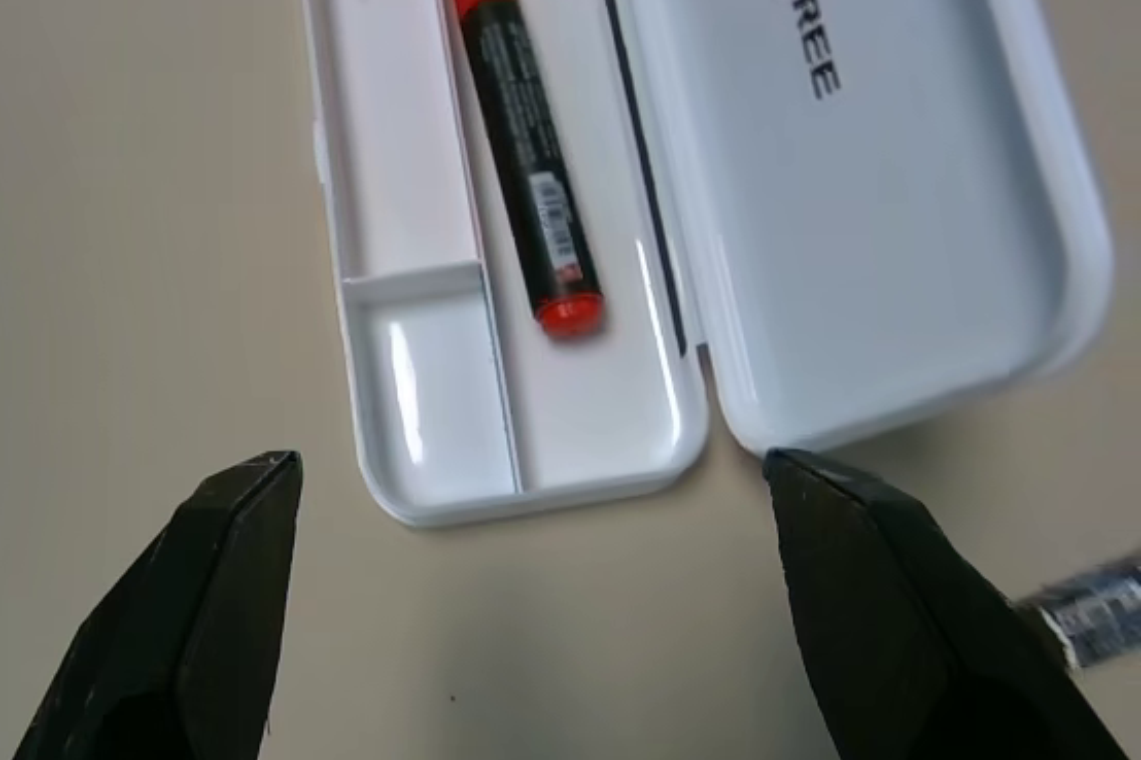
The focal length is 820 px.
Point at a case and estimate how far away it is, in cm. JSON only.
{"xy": [878, 248], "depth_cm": 15.0}
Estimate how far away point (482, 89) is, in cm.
21.3
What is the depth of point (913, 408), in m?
0.146
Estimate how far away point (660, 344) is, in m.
0.207
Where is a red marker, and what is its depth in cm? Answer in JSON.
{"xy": [567, 299], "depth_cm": 19.7}
